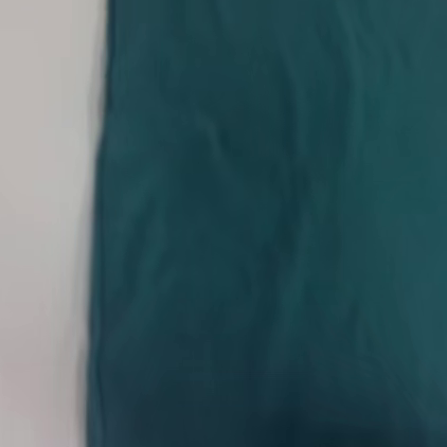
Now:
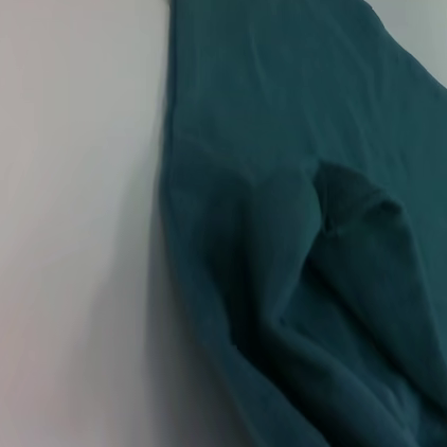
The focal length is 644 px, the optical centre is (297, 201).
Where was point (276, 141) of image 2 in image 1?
[244, 86]
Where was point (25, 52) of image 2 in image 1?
out of view
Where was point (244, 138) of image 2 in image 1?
[202, 93]
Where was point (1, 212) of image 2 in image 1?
out of view
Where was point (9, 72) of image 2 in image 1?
out of view
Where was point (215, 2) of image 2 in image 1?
out of view
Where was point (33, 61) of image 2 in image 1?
out of view
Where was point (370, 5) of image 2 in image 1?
out of view
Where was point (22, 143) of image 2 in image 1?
out of view
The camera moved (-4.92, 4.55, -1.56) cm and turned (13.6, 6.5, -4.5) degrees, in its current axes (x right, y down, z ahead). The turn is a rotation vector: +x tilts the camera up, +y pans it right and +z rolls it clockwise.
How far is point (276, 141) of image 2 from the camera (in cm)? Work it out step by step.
In image 1: (244, 86)
Lens distortion: small
With the camera's turn undone = (244, 86) rotated by (-13.6, -6.5, 4.5) degrees = (174, 233)
Parallax in x = 174 − 276 = -102 px
Pixels from centre = 174 − 297 = -123 px
Depth = (focal length × move right − pixels from centre × move ahead) ÷ parallax = (644 × (-4.92) − (-123) × (-1.56)) ÷ (-102) = (-3168.48 − 191.88) ÷ (-102) = -3360.36 ÷ (-102) = 32.9 cm
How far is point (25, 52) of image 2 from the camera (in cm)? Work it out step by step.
In image 1: out of view, so can't triangulate
Depth by eye ≈ 22.9 cm
